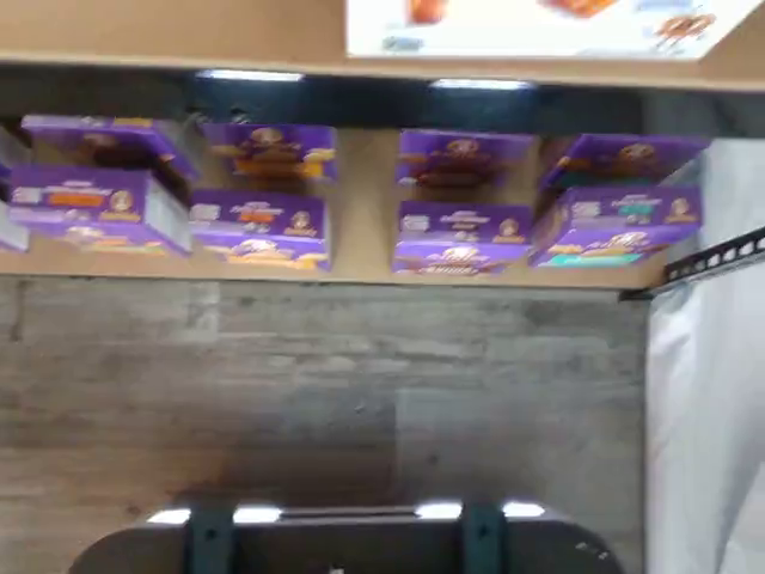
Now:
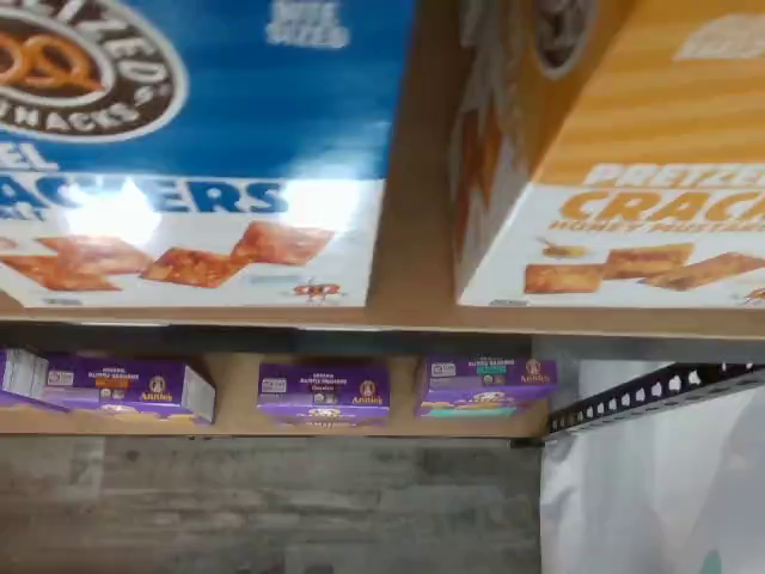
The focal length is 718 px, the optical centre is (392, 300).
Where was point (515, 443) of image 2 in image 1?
[624, 295]
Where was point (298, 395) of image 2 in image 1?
[439, 233]
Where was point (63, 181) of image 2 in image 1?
out of view
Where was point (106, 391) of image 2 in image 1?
[251, 225]
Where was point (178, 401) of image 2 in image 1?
[321, 236]
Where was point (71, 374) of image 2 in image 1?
[217, 208]
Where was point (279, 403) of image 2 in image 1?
[419, 241]
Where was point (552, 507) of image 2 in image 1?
[663, 356]
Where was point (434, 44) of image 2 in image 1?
out of view
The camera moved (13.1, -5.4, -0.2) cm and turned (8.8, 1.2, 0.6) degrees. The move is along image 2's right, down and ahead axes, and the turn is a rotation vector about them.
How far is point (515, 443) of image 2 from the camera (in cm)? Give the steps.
Match in image 1: (624, 295)
Lens distortion: small
Without the rotation = (624, 295) rotated by (-8.8, -1.2, -0.6) degrees = (610, 403)
Shift in x = 610 − 515 = 95 px
Pixels from centre = 610 − 392 = 218 px
Depth = (focal length × move right − pixels from centre × move ahead) / shift = (718 × 13.1 − 218 × (-0.2)) / 95 = (9405.8 − (-43.6)) / 95 = 9449.4 / 95 = 99.5 cm
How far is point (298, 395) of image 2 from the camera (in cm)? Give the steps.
Match in image 1: (439, 233)
Lens distortion: small
Without the rotation = (439, 233) rotated by (-8.8, -1.2, -0.6) degrees = (424, 343)
Shift in x = 424 − 298 = 126 px
Pixels from centre = 424 − 392 = 32 px
Depth = (focal length × move right − pixels from centre × move ahead) / shift = (718 × 13.1 − 32 × (-0.2)) / 126 = (9405.8 − (-6.4)) / 126 = 9412.2 / 126 = 74.7 cm
